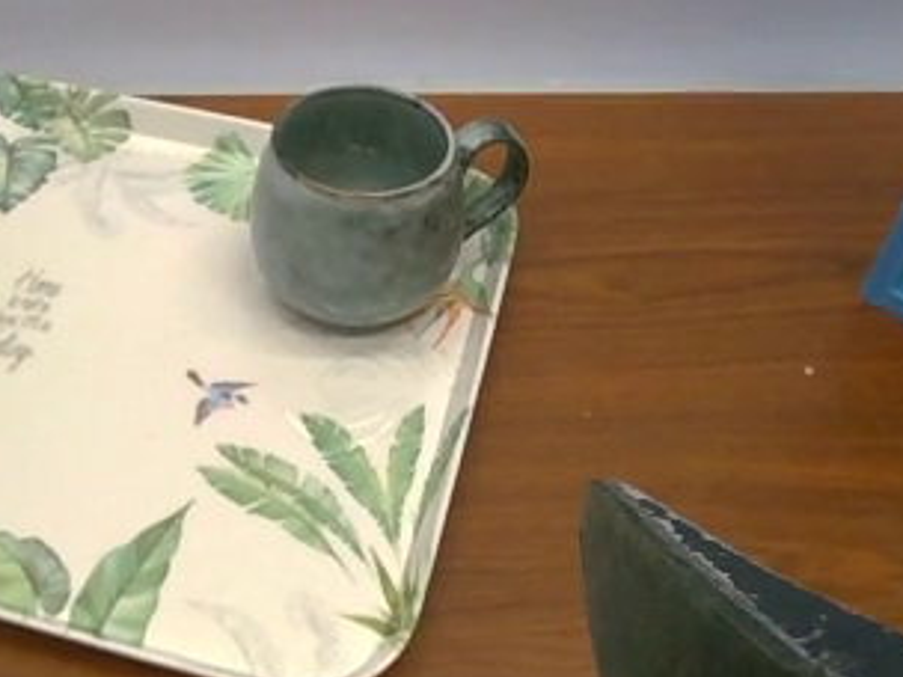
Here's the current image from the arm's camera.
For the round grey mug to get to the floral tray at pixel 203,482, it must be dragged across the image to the left.
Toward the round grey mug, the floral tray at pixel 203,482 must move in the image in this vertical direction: up.
